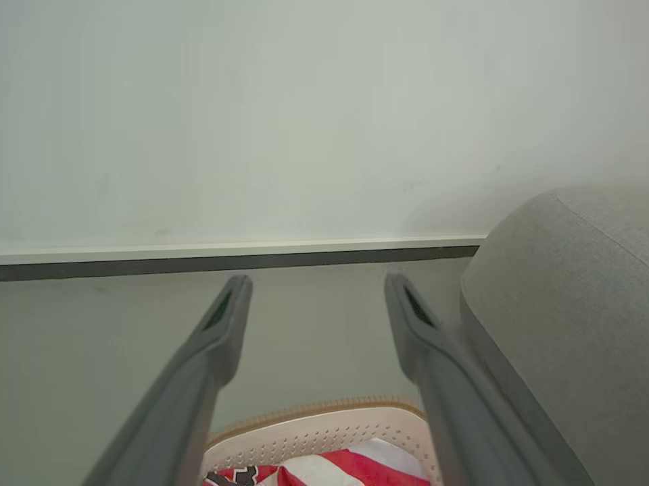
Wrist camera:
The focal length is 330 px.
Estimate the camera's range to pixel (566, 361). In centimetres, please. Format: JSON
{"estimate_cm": 40.8}

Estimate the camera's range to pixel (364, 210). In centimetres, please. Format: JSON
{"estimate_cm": 67.3}

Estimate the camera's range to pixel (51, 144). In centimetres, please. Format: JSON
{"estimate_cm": 42.7}

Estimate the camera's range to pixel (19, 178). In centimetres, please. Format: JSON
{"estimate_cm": 44.2}

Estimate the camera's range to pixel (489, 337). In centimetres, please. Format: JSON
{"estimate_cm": 53.3}

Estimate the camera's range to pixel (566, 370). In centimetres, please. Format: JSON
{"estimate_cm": 40.9}

